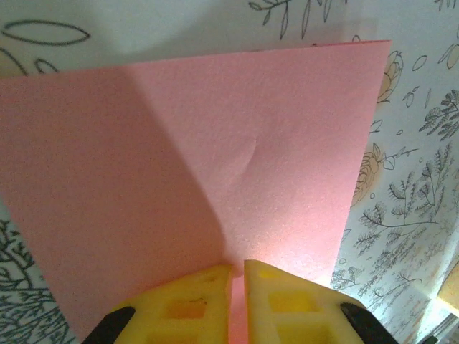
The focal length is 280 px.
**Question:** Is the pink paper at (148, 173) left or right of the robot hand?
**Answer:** The lateral correction needed for the pink paper at (148, 173) is to the left.

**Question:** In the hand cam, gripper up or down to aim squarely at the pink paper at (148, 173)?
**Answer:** As shown by the wrist cam, the gripper reaches the pink paper at (148, 173) in aim by moving up.

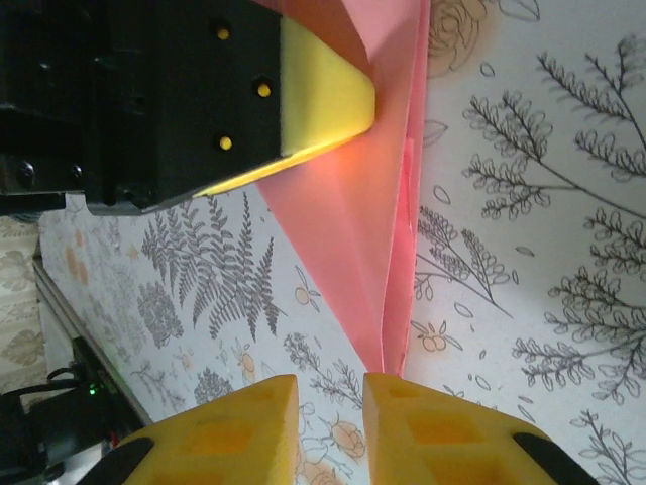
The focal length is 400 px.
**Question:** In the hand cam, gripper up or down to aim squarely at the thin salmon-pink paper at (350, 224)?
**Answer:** As shown by the wrist cam, the gripper reaches the thin salmon-pink paper at (350, 224) in aim by moving up.

